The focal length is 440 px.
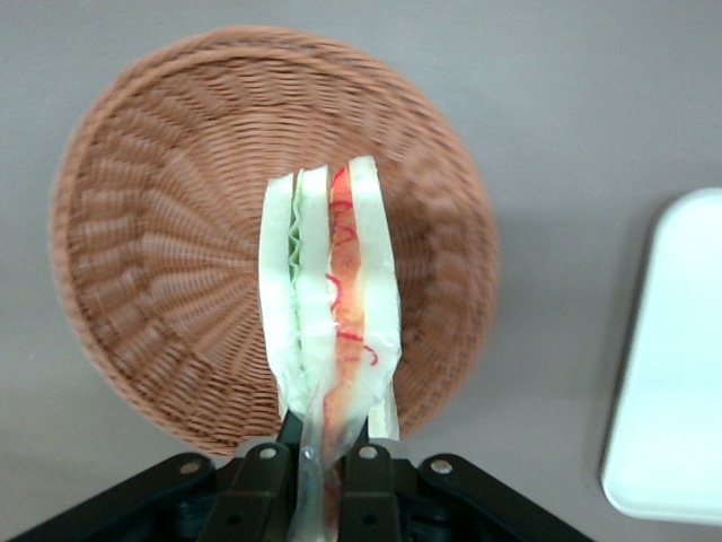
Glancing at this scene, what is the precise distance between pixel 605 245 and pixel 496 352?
112 mm

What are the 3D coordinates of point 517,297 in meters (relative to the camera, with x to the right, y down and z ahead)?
(0.116, 0.016, 0.331)

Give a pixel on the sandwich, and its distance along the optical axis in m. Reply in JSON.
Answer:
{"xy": [328, 304], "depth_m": 0.145}

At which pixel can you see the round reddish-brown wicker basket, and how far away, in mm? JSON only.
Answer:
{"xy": [147, 226], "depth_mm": 323}

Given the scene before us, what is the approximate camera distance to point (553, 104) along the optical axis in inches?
11.55

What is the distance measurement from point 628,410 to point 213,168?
36.8 centimetres

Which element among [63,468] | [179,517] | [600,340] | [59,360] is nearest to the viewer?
[179,517]

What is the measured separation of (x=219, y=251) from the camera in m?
0.333

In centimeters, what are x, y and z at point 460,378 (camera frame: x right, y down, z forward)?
(6.4, 6.8, 29.1)

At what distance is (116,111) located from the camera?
0.867 feet

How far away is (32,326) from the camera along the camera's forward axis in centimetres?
37.0

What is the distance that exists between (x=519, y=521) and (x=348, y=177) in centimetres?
12.9

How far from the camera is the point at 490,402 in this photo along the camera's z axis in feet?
1.168

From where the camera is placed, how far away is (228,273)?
1.105 feet

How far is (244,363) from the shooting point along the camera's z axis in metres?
0.349

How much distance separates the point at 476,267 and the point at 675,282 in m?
0.164

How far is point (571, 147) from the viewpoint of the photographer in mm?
300

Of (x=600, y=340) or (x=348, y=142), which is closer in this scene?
(x=348, y=142)

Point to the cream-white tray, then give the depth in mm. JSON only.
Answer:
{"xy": [672, 361], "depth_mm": 333}

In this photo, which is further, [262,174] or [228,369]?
[228,369]
